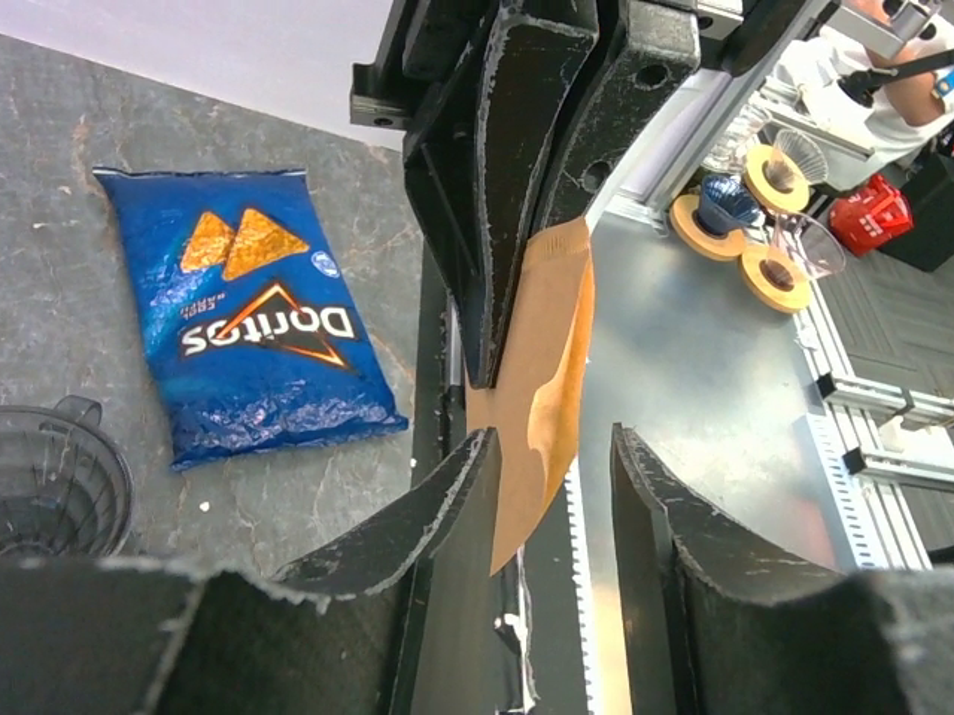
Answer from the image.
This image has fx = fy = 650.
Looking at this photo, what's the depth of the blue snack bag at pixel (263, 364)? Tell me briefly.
Maybe 49.7 cm.
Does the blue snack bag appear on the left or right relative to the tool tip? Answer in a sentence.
That's left.
